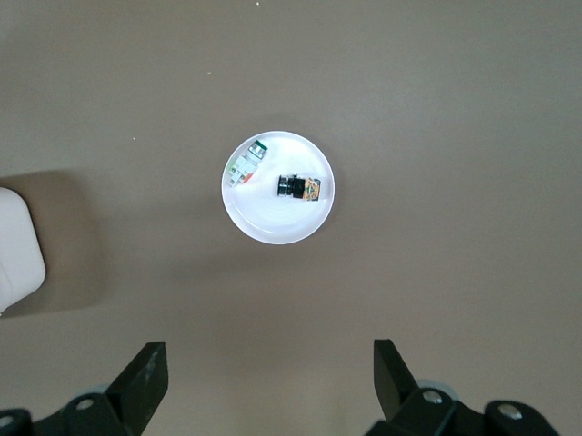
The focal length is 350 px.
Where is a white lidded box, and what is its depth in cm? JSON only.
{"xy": [18, 254], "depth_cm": 56.9}
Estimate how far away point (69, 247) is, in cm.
63.3
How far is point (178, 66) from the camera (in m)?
0.562
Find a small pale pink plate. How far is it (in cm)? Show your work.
Pixel: (272, 223)
Endpoints: (253, 238), (303, 137)
Apparent size = √((303 − 253)² + (238 − 137)²) = 113 px
Real size ≈ 18.6 cm
Depth = focal length × real size ÷ apparent size = 350 × 18.6 ÷ 113 = 57.6 cm
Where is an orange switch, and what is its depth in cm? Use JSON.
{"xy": [296, 186], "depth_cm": 56.1}
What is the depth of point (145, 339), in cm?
65.8
